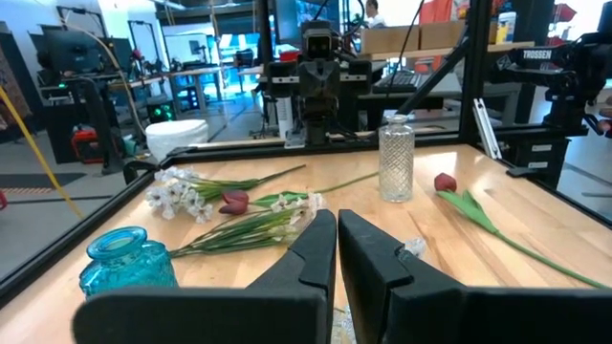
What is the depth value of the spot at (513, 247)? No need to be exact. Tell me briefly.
The camera is separated from the spot at (513, 247) by 37 cm.
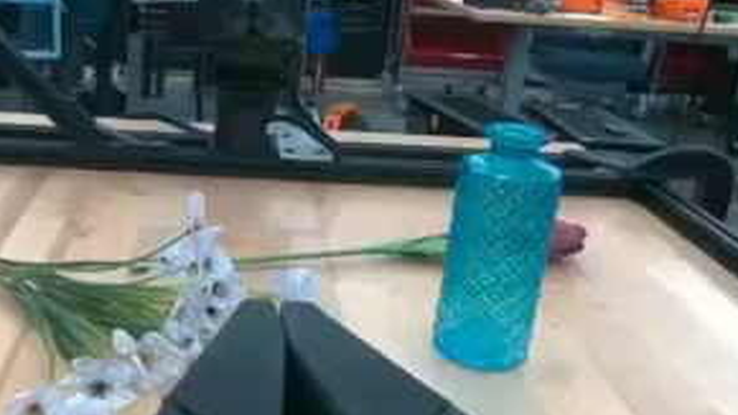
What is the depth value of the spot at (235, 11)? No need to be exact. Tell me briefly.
The camera is separated from the spot at (235, 11) by 57 cm.
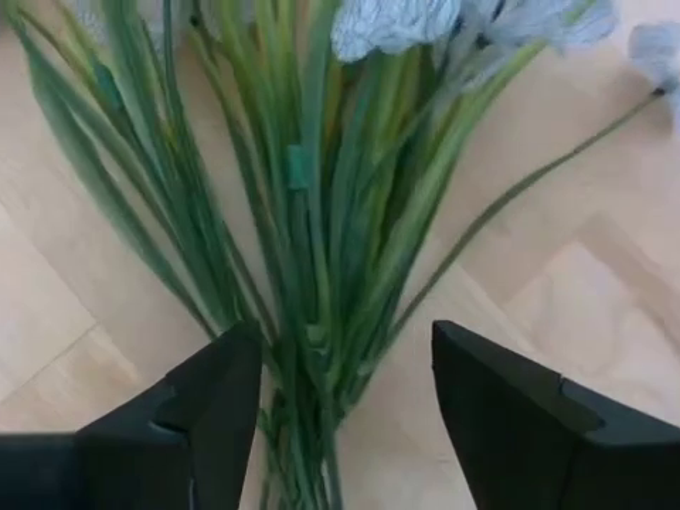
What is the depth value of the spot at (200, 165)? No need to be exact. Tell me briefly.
The camera is separated from the spot at (200, 165) by 13 cm.
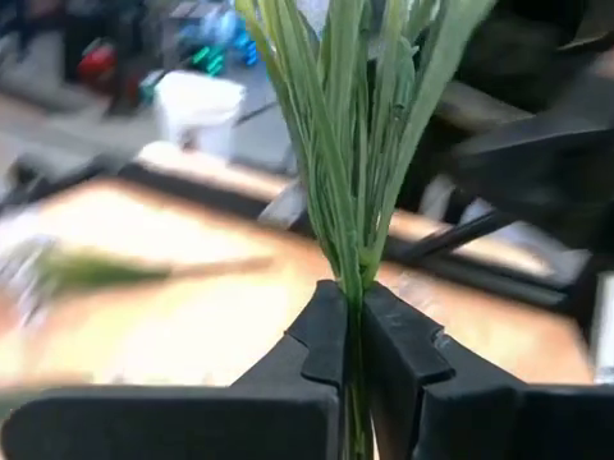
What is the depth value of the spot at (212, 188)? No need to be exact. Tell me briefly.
The camera is separated from the spot at (212, 188) by 67 cm.
